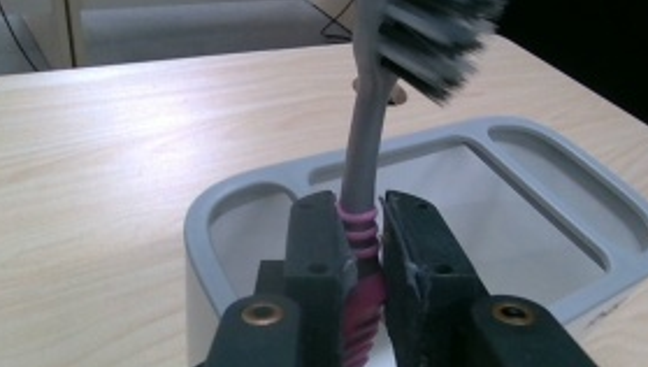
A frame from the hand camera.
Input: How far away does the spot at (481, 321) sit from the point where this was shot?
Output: The camera is 7.0 centimeters from the spot at (481, 321).
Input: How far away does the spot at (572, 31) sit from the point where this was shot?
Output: The camera is 97.4 centimeters from the spot at (572, 31).
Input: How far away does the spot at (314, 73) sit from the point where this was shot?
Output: The camera is 43.6 centimeters from the spot at (314, 73).
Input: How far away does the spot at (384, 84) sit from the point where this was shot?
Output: The camera is 9.1 centimeters from the spot at (384, 84).
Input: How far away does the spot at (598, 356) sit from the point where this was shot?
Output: The camera is 26.4 centimeters from the spot at (598, 356).
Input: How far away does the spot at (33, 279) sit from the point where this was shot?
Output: The camera is 22.7 centimeters from the spot at (33, 279).
